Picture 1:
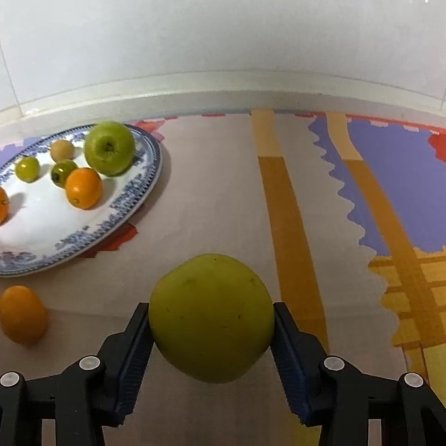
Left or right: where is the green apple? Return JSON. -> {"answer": "left"}
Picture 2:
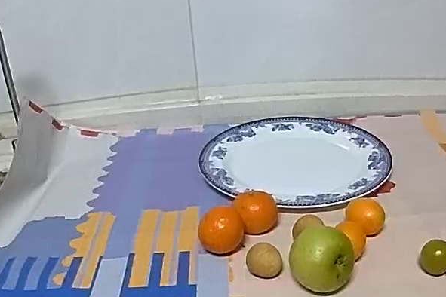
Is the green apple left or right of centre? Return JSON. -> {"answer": "right"}
